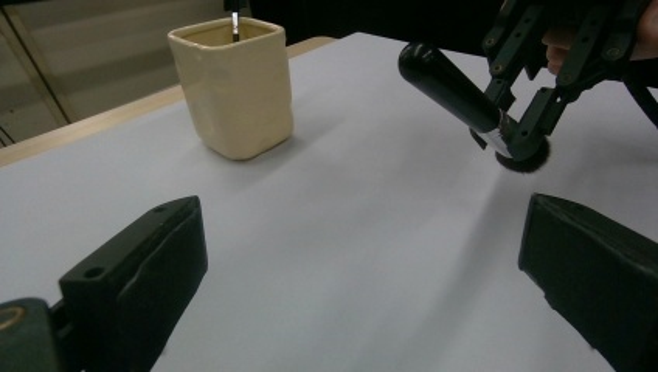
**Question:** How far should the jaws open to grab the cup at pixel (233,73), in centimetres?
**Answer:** 9.6 centimetres.

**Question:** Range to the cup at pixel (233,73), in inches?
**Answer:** 10.4 inches.

